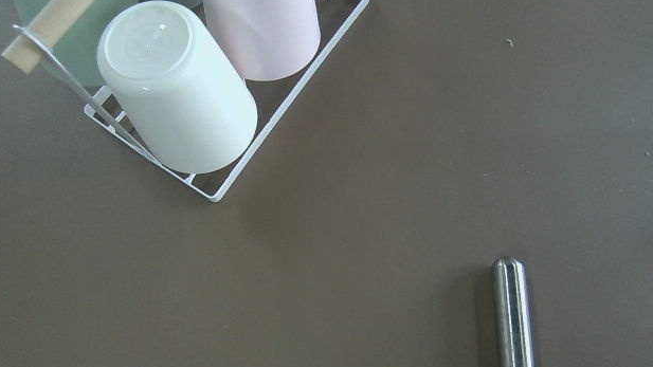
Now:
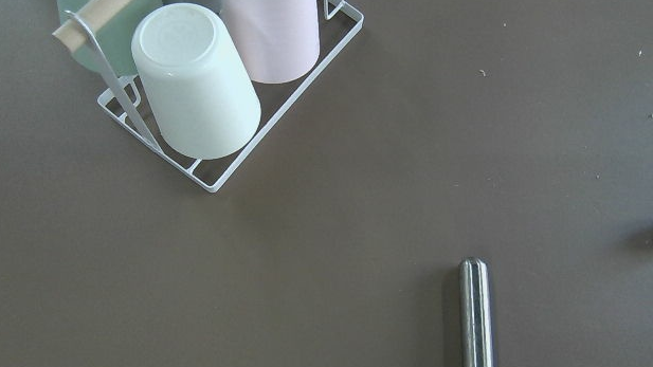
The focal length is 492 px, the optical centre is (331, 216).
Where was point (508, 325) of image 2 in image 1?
[550, 329]
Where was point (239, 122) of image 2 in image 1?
[232, 130]
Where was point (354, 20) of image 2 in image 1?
out of view
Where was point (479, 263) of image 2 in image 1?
[515, 264]
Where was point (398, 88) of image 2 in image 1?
[414, 68]
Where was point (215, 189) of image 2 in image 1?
[217, 199]
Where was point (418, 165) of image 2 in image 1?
[441, 155]
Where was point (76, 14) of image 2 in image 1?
[26, 28]
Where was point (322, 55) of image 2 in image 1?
[325, 39]
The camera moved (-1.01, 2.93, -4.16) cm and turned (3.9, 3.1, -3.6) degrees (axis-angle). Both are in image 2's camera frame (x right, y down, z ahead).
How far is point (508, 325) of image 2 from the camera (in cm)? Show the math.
In image 1: (550, 329)
Lens distortion: small
Corrected for the turn = (550, 329) rotated by (-3.9, -3.1, 3.6) degrees = (514, 375)
Shift in y = 375 - 325 = 50 px
Pixels from centre = 375 - 216 = 159 px
Depth = (focal length × move down - pixels from centre × move ahead) / shift = (492 × 2.93 - 159 × (-4.16)) / 50 = (1441.56 - (-661.44)) / 50 = 2103 / 50 = 42.1 cm
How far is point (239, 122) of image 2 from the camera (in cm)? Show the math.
In image 1: (232, 130)
Lens distortion: small
Corrected for the turn = (232, 130) rotated by (-3.9, -3.1, 3.6) degrees = (210, 156)
Shift in y = 156 - 122 = 34 px
Pixels from centre = 156 - 216 = -60 px
Depth = (focal length × move down - pixels from centre × move ahead) / shift = (492 × 2.93 - (-60) × (-4.16)) / 34 = (1441.56 - 249.6) / 34 = 1191.96 / 34 = 35.1 cm
